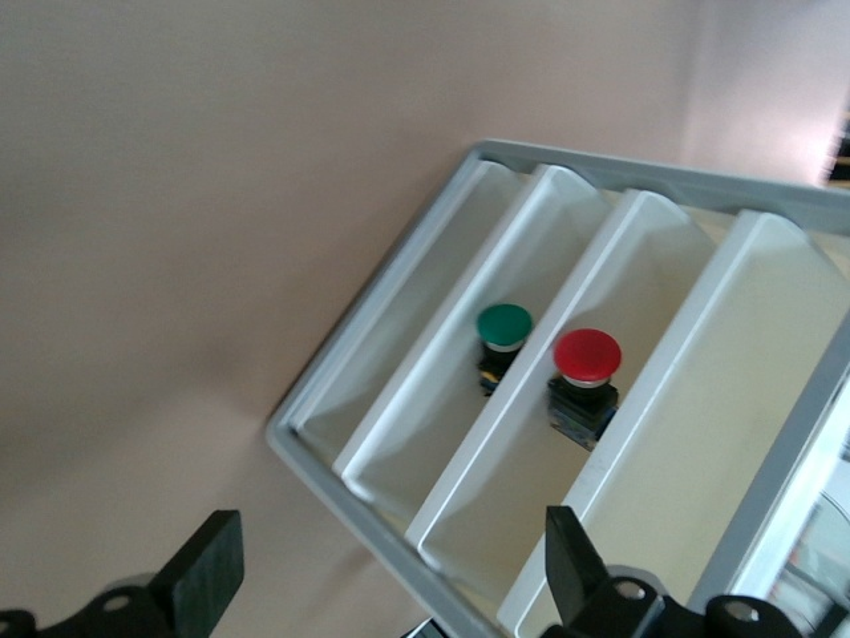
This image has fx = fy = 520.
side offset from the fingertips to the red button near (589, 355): 102 mm right.
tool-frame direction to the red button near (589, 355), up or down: Up.
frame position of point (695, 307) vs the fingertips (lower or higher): Higher.
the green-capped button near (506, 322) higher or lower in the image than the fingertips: Higher.
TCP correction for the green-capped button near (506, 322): 64 mm right / 46 mm up.
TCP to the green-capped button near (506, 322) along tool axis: 203 mm.
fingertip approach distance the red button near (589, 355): 137 mm.
